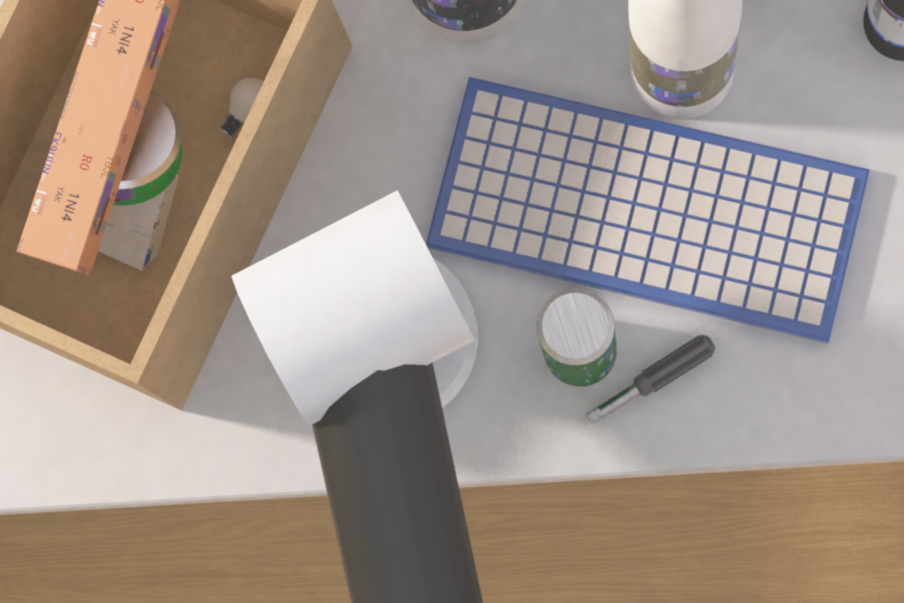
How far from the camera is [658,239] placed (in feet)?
6.28

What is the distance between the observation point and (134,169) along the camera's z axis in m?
1.86

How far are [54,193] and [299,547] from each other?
89.4 cm

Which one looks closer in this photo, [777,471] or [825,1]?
[825,1]

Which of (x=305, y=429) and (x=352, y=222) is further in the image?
(x=305, y=429)

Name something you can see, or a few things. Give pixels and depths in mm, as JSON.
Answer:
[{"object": "screwdriver", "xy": [658, 375], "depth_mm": 1898}, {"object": "can", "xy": [577, 337], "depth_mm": 1789}]

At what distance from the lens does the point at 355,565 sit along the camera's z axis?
4.967 ft

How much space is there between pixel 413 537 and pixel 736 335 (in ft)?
1.60

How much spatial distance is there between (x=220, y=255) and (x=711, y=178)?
362 millimetres

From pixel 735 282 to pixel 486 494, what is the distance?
77.8 centimetres

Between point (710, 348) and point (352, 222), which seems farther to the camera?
point (710, 348)

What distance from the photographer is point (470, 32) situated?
192.9cm

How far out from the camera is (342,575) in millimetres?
2634

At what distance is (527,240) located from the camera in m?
1.92

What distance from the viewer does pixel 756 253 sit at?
75.16 inches

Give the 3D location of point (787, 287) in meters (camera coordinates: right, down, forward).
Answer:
(0.242, -0.010, 1.901)

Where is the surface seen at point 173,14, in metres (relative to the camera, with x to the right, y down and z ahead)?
(-0.196, -0.202, 1.853)

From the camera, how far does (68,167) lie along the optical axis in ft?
5.96
